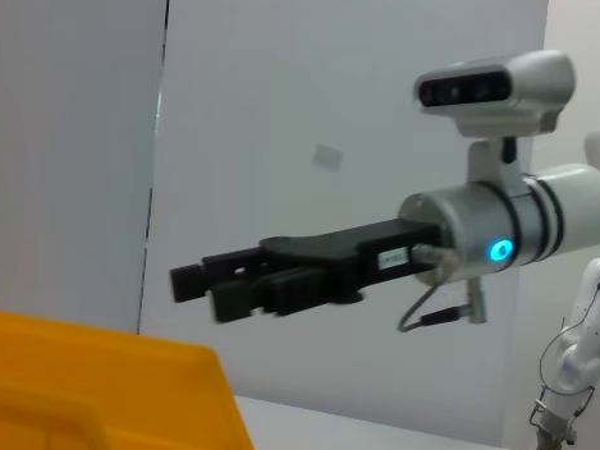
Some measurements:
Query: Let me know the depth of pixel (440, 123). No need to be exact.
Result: About 81 centimetres
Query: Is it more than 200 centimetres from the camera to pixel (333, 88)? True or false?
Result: False
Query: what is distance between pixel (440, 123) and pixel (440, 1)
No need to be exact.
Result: About 12 centimetres
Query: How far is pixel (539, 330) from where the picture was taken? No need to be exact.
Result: About 254 centimetres
